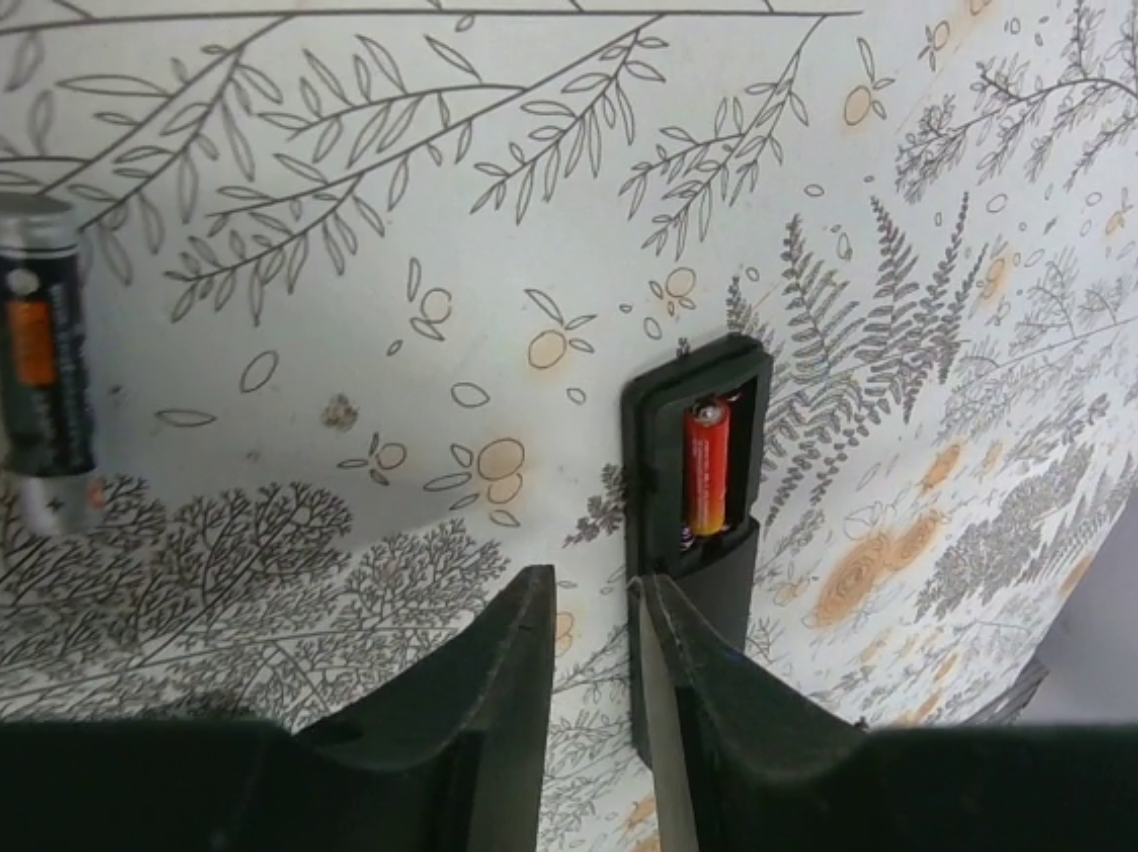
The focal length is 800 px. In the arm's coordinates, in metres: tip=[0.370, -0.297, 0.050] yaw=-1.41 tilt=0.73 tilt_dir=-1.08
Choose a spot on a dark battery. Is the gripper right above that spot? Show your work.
Dark battery: at (23, 233)
Where the gripper would land: (504, 509)
Offset right in the picture ≈ -0.062 m
Offset up in the picture ≈ 0.075 m
Picture right, in the arm's axes = (cos(yaw), sin(yaw)) = (cos(-1.41), sin(-1.41)) = (0.160, -0.987)
Picture up, in the arm's axes = (-sin(yaw), cos(yaw)) = (0.987, 0.160)
Move = offset right × picture right + offset up × picture up = -0.062 × (0.160, -0.987) + 0.075 × (0.987, 0.160) = (0.064, 0.073) m
New position = tip + move = (0.370, -0.297) + (0.064, 0.073) = (0.434, -0.224) m
Distance to move = √(0.064² + 0.073²) = 0.097 m
Lined up (within 0.02 m)? 0.097 ≥ 0.02, so no
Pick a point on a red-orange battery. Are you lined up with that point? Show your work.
Red-orange battery: at (707, 419)
Where the gripper would land: (504, 509)
Offset right in the picture ≈ 0.046 m
Offset up in the picture ≈ 0.010 m
Picture right, in the arm's axes = (cos(yaw), sin(yaw)) = (cos(-1.41), sin(-1.41)) = (0.160, -0.987)
Picture up, in the arm's axes = (-sin(yaw), cos(yaw)) = (0.987, 0.160)
Move = offset right × picture right + offset up × picture up = 0.046 × (0.160, -0.987) + 0.010 × (0.987, 0.160) = (0.017, -0.044) m
New position = tip + move = (0.370, -0.297) + (0.017, -0.044) = (0.387, -0.341) m
Distance to move = √(0.017² + (-0.044)²) = 0.047 m
Lined up (within 0.02 m)? 0.047 ≥ 0.02, so no
